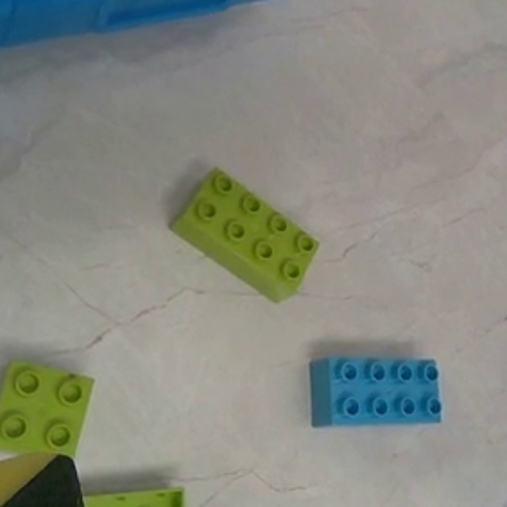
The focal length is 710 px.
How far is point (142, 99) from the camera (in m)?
0.341
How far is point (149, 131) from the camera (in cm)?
33.7
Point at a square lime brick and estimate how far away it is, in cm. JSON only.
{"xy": [38, 407], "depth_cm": 25.8}
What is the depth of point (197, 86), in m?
0.359
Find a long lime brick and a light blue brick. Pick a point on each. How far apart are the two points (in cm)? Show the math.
Long lime brick: pixel (244, 232), depth ≈ 32.2 cm
Light blue brick: pixel (377, 389), depth ≈ 33.6 cm
Difference across the image ≈ 9.7 cm
Depth difference = 33.6 - 32.2 = 1.4 cm
Straight-line distance = √(difference across the image² + depth difference²) = √(9.7² + 1.4²) = 9.8 cm
